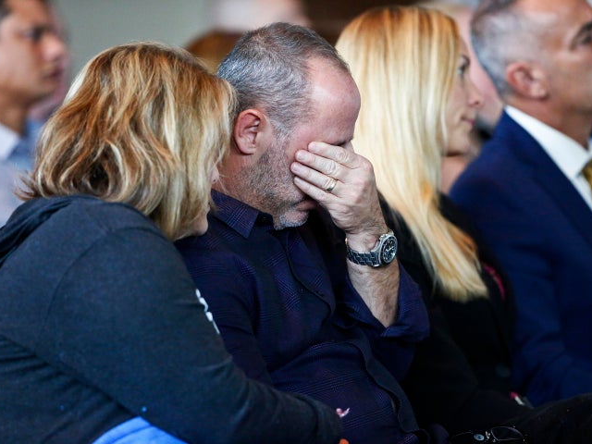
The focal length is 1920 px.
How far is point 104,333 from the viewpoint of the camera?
104 inches

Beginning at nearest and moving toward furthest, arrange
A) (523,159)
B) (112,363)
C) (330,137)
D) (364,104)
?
(112,363) → (330,137) → (364,104) → (523,159)

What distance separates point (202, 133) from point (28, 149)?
4.34m

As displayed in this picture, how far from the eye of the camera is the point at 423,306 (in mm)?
3965

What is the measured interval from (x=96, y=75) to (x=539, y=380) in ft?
7.81

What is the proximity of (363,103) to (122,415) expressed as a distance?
2.28m

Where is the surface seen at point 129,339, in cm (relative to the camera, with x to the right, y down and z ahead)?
(-23, 16, 263)

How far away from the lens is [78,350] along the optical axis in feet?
8.81

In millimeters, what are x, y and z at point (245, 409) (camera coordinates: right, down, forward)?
(-72, 266, 2733)

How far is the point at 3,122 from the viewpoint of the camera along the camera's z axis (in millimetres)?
7132

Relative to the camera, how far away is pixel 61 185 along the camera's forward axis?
2.93m

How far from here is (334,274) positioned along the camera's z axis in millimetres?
4023

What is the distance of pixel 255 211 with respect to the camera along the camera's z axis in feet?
11.5

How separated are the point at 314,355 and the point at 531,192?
7.71ft

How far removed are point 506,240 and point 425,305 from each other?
1132 millimetres

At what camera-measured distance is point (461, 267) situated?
4.78 m

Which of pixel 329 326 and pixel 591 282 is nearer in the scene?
pixel 329 326

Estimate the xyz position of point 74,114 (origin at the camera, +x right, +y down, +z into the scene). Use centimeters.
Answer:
(-35, -17, 303)

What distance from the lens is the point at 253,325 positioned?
130 inches

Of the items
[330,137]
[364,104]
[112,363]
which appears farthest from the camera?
[364,104]

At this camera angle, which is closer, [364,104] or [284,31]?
[284,31]

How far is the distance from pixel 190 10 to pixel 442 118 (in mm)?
4219
